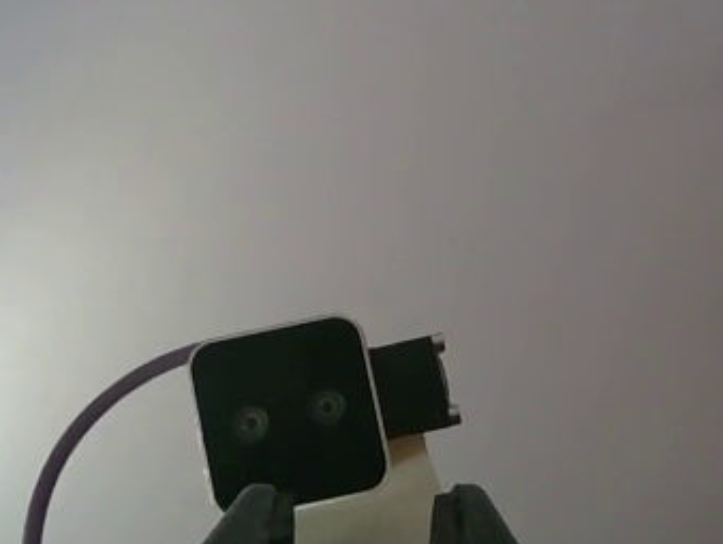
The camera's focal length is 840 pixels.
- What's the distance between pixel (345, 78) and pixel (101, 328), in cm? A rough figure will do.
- 28 cm
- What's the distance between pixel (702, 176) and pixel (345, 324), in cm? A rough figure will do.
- 46 cm
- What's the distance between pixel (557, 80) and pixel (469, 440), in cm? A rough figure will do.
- 27 cm
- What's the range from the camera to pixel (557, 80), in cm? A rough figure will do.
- 59 cm
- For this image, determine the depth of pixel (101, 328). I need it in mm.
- 671 mm
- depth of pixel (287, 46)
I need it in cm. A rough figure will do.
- 62 cm
